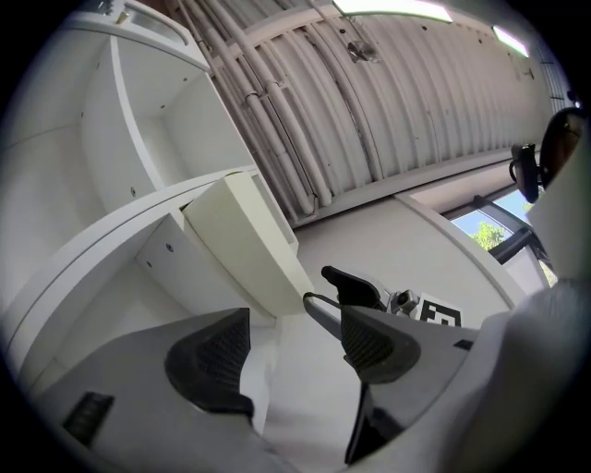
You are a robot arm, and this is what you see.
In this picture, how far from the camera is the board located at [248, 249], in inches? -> Maybe 6.7 inches.
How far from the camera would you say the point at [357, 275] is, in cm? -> Looks like 20.8 centimetres.
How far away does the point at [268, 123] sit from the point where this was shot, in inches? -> 31.9 inches or so.
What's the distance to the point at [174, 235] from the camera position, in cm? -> It's roughly 15.3 centimetres from the lens.
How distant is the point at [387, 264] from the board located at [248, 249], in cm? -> Around 74.5 centimetres.
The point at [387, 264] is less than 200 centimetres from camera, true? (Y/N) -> Y
